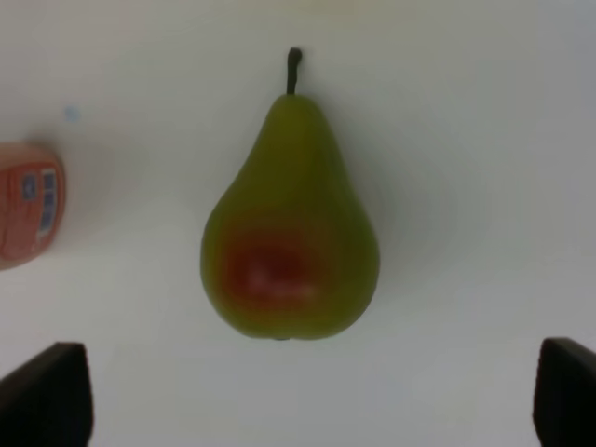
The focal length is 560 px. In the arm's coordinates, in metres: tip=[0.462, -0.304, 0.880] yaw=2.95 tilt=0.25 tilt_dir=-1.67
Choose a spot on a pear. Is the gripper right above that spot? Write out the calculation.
Pear: pixel (289, 234)
Going straight down, the gripper lands at: (315, 281)
Gap right in the picture ≈ -0.009 m
Gap up in the picture ≈ 0.017 m
Picture right, in the arm's axes = (cos(yaw), sin(yaw)) = (cos(2.95), sin(2.95)) = (-0.982, 0.190)
Picture up, in the arm's axes = (-sin(yaw), cos(yaw)) = (-0.190, -0.982)
Move = gap right * picture right + gap up * picture up = -0.009 * (-0.982, 0.190) + 0.017 * (-0.190, -0.982) = (0.006, -0.018) m
Target = tip + move = (0.462, -0.304) + (0.006, -0.018) = (0.468, -0.322) m
Length of the move = sqrt(0.006^2 + (-0.018)^2) = 0.019 m
Lined up (within 0.02 m)? 0.019 < 0.02, so yes
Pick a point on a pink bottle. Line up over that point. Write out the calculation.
Pink bottle: pixel (29, 205)
Going straight down, the gripper lands at: (315, 281)
Gap right in the picture ≈ -0.120 m
Gap up in the picture ≈ 0.023 m
Picture right, in the arm's axes = (cos(yaw), sin(yaw)) = (cos(2.95), sin(2.95)) = (-0.982, 0.190)
Picture up, in the arm's axes = (-sin(yaw), cos(yaw)) = (-0.190, -0.982)
Move = gap right * picture right + gap up * picture up = -0.120 * (-0.982, 0.190) + 0.023 * (-0.190, -0.982) = (0.113, -0.045) m
Target = tip + move = (0.462, -0.304) + (0.113, -0.045) = (0.575, -0.349) m
Length of the move = sqrt(0.113^2 + (-0.045)^2) = 0.122 m
Already lined up (within 0.02 m)? 0.122 >= 0.02, so no
